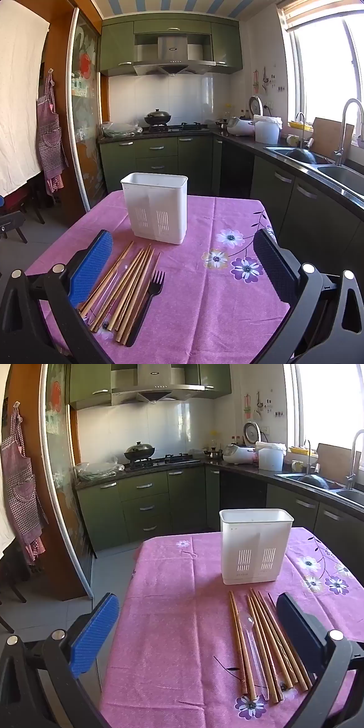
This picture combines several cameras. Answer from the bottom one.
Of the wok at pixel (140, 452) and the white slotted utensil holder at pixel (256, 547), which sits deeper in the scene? the wok
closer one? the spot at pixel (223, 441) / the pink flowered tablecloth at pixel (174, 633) the pink flowered tablecloth at pixel (174, 633)
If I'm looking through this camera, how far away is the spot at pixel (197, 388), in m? around 1.43 metres
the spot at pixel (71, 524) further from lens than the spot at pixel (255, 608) yes
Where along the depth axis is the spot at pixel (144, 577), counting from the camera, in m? around 0.46 metres
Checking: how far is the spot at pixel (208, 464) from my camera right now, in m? around 1.70 metres
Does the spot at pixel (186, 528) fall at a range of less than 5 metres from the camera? yes
